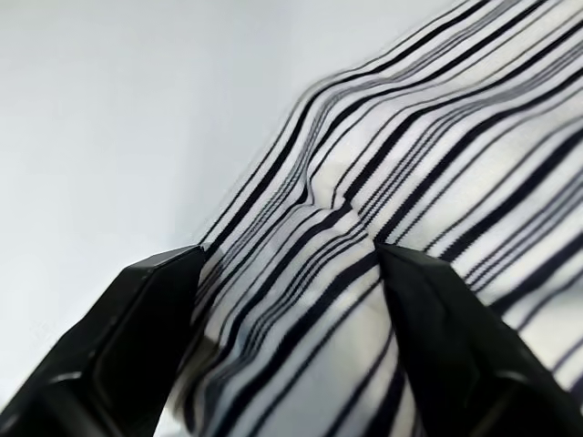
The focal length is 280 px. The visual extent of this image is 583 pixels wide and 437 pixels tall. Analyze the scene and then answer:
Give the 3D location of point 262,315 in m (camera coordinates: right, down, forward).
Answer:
(-0.009, 0.025, 0.086)

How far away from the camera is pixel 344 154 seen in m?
0.105

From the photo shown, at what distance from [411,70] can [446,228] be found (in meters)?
0.075

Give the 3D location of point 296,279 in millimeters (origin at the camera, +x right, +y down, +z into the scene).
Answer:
(2, 14, 89)

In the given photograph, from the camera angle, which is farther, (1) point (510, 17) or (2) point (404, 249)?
(1) point (510, 17)

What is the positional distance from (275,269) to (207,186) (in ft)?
0.156

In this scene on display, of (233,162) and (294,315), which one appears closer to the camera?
(294,315)

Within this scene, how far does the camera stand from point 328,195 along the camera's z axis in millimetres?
103

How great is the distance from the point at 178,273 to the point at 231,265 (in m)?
0.024

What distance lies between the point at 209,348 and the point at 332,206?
0.062 metres

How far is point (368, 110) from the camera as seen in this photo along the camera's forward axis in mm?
108

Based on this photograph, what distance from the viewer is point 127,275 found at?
2.67 inches

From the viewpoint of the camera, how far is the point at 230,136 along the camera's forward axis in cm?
12.0

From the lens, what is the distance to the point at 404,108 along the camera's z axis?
0.345 feet

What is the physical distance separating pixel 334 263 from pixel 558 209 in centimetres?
6.6

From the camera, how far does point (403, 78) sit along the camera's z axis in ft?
0.383

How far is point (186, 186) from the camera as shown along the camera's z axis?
0.116 m

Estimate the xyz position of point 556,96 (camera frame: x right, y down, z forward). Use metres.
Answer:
(0.095, -0.050, 0.097)

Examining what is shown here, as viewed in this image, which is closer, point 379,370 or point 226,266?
point 379,370

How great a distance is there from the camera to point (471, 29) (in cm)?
11.9
